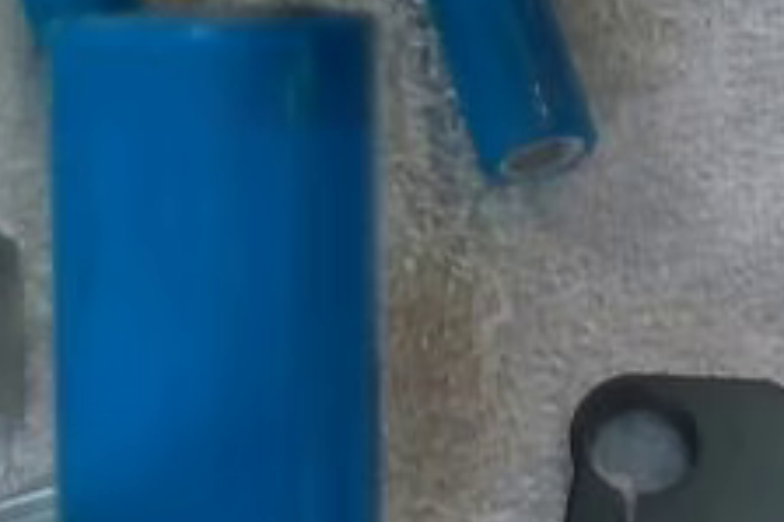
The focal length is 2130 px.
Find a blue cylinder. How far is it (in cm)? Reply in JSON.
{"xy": [208, 141], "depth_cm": 9.1}
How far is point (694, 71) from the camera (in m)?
0.324
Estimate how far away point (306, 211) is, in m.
0.091
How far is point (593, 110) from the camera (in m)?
0.326
